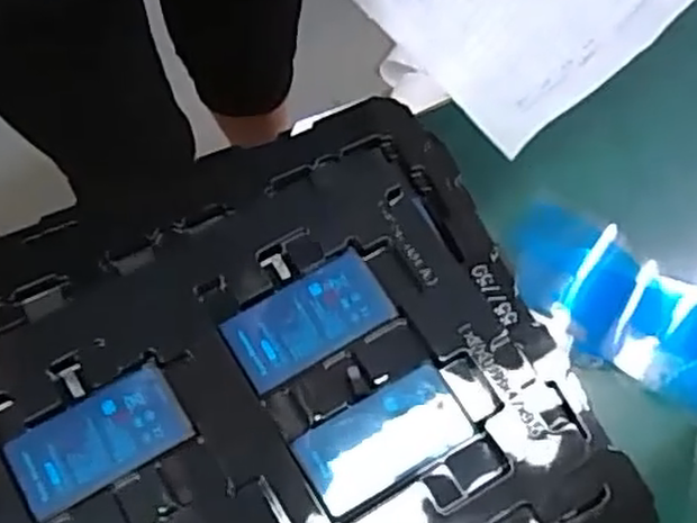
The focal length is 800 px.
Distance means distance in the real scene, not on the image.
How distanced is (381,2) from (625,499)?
0.301m

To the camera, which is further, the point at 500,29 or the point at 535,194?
the point at 535,194

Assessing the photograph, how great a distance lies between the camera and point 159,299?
42.8 centimetres

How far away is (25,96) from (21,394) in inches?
13.10

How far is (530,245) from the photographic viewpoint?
484 millimetres

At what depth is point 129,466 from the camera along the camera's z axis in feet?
1.253

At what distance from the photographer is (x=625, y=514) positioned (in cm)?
40.1

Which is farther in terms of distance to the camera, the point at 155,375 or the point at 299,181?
the point at 299,181

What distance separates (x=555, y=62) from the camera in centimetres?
41.6

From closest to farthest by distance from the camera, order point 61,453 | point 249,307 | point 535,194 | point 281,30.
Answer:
point 61,453
point 249,307
point 535,194
point 281,30

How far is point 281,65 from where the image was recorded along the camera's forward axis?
942mm

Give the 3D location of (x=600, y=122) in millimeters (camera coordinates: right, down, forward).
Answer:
(162, -89, 539)

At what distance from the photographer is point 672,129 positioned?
1.821 ft

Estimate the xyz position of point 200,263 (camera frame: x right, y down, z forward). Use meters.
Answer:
(-0.082, 0.001, 0.435)

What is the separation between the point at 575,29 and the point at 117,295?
0.275 metres

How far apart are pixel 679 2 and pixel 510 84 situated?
0.082 meters

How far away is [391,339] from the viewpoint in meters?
0.416

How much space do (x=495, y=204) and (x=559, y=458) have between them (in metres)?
0.163

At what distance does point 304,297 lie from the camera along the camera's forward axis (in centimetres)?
42.2

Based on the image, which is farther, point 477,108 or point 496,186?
point 496,186

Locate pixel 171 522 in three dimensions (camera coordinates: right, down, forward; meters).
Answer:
(-0.086, 0.127, 0.377)

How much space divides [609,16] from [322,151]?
16.3 centimetres

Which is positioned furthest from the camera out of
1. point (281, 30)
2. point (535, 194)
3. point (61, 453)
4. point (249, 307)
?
point (281, 30)
